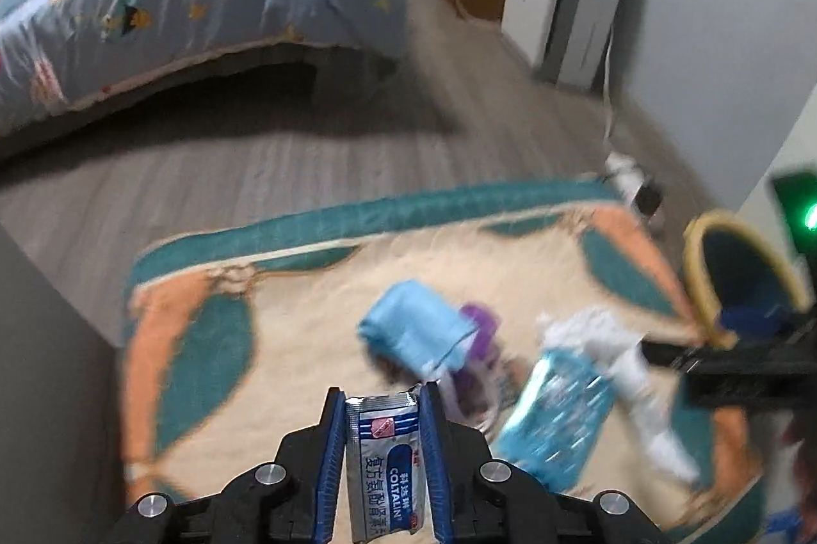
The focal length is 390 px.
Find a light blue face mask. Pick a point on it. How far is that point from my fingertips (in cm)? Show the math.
Where the fingertips would meet: pixel (384, 404), depth ≈ 13.1 cm
Light blue face mask: pixel (411, 328), depth ≈ 26.4 cm
Ahead = object depth − fingertip depth = 26.4 − 13.1 = 13.3 cm
Right of the fingertips ≈ 1.8 cm
Down from the fingertips ≈ -1.7 cm
Straight-line distance = √(ahead² + right² + down²) = √(13.3² + 1.8² + (-1.7)²) = 13.5 cm
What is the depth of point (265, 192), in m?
0.715
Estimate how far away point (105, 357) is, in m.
0.402
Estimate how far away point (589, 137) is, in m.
0.884
